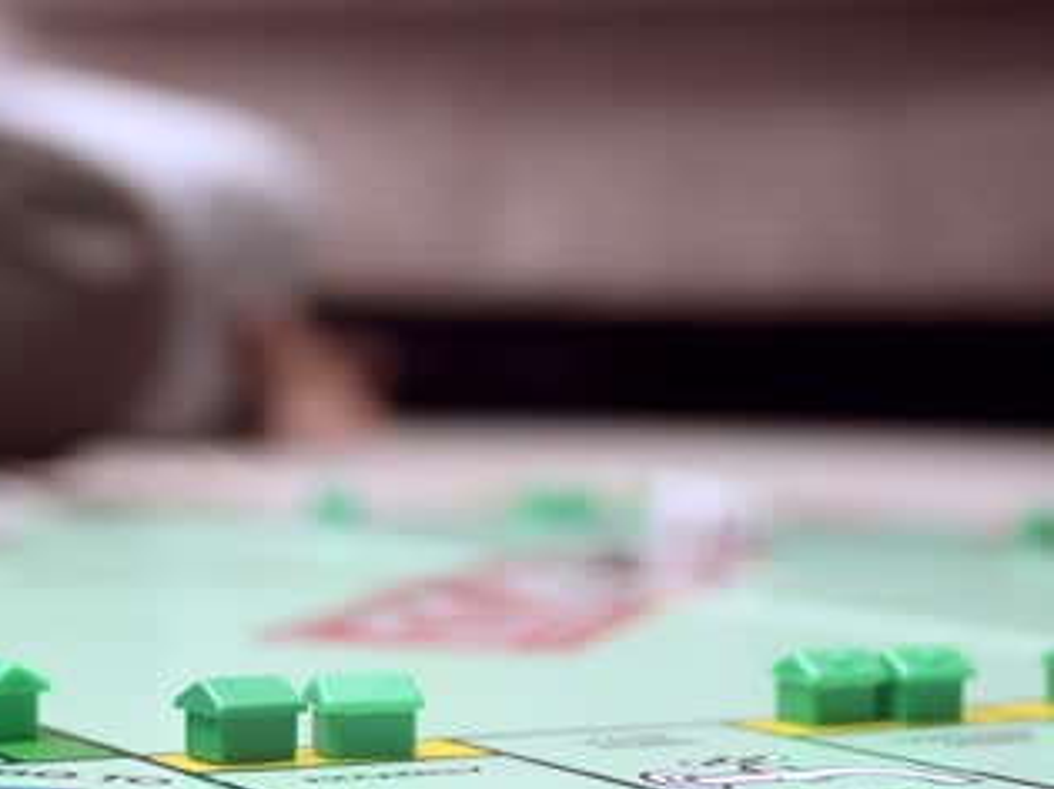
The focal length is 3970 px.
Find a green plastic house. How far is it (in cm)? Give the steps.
Position in the image: (242, 720)
Edges: (185, 720), (296, 720)
Span in pixels = 296 - 185 = 111 px
True span ≈ 1.4 cm
Depth = focal length × true span / span in pixels = 3970 × 1.4 / 111 = 50.1 cm
